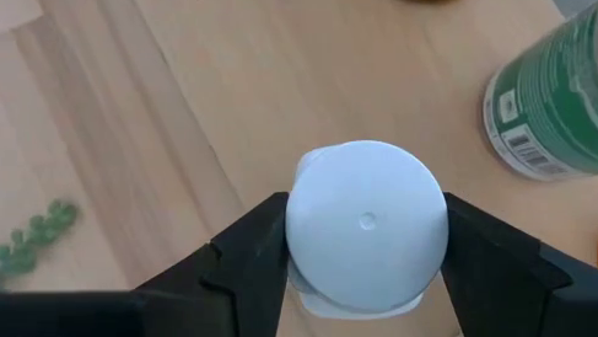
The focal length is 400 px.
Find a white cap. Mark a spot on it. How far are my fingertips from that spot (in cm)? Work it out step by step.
Where the fingertips would meet: pixel (368, 207), depth: about 10.9 cm
White cap: pixel (365, 214), depth: about 9.4 cm
Forward = object depth - fingertip depth = 9.4 - 10.9 = -1.5 cm
Right of the fingertips: about -0.2 cm
Down from the fingertips: about -0.1 cm
Straight-line distance = sqrt(forward^2 + right^2 + down^2) = sqrt((-1.5)^2 + (-0.2)^2 + (-0.1)^2) = 1.5 cm
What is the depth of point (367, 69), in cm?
20.0
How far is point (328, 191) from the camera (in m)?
0.095
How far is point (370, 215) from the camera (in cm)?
9.4
